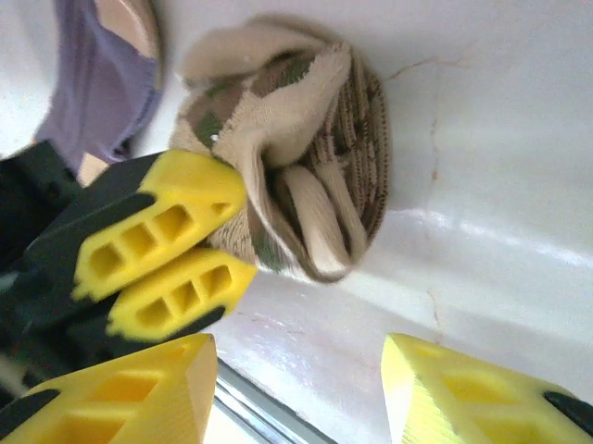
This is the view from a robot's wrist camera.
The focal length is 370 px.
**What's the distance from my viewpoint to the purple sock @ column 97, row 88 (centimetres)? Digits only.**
21.7

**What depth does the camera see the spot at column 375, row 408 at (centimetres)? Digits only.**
19.2

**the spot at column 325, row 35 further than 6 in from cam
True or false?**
False

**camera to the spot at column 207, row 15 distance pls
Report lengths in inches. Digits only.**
6.0

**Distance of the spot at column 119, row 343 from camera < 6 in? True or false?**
True

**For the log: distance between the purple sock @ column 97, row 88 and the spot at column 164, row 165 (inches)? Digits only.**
5.4

